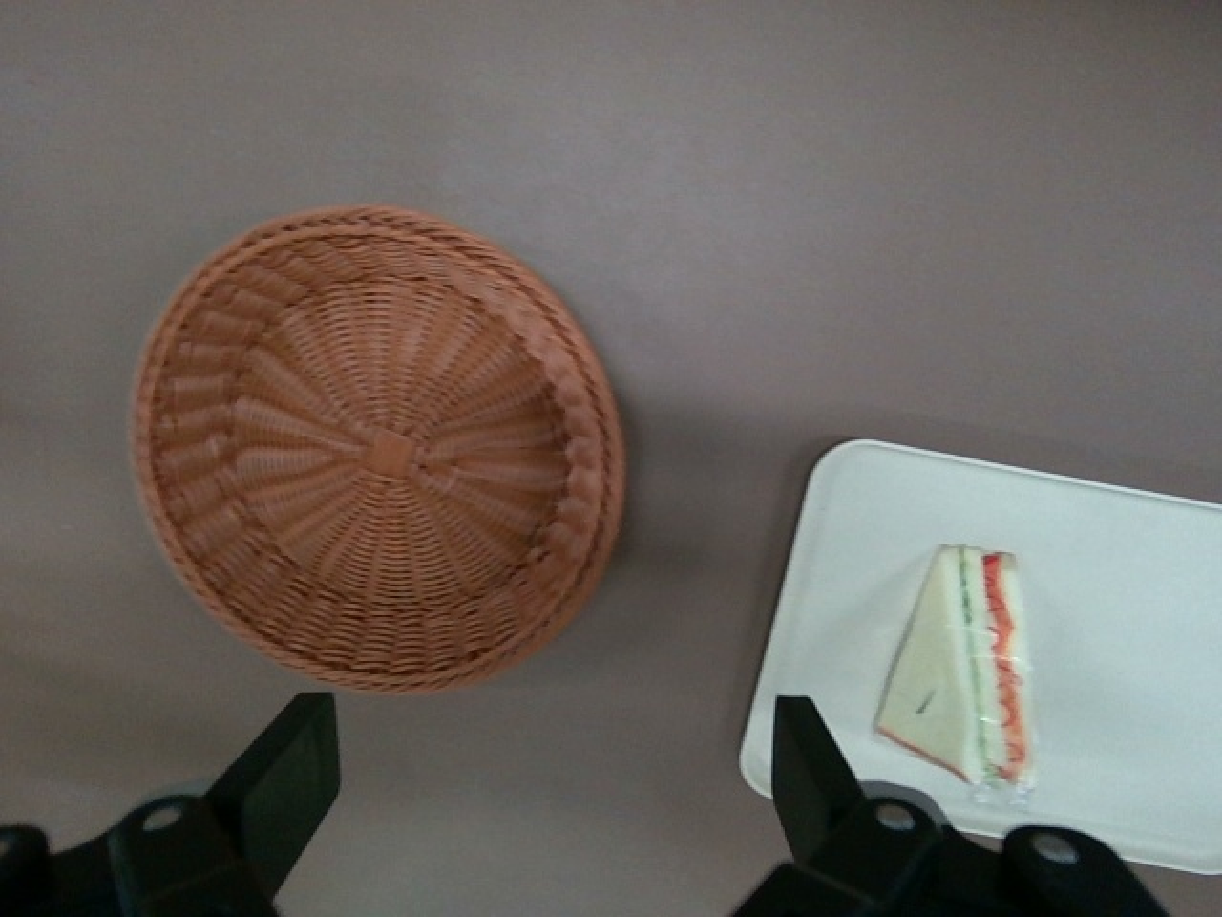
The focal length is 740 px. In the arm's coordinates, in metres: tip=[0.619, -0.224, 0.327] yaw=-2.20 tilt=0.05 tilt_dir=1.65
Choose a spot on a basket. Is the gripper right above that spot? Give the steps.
Basket: pixel (379, 444)
Spot straight below the gripper: (609, 468)
Error right in the image ≈ -0.147 m
Error up in the image ≈ 0.008 m
Image right, in the arm's axes = (cos(yaw), sin(yaw)) = (cos(-2.20), sin(-2.20)) = (-0.589, -0.808)
Image up, in the arm's axes = (-sin(yaw), cos(yaw)) = (0.808, -0.589)
Move = error right × image right + error up × image up = -0.147 × (-0.589, -0.808) + 0.008 × (0.808, -0.589) = (0.093, 0.114) m
Target = tip + move = (0.619, -0.224) + (0.093, 0.114) = (0.712, -0.110) m
Length of the move = √(0.093² + 0.114²) = 0.147 m
Lined up (within 0.02 m)? 0.147 ≥ 0.02, so no
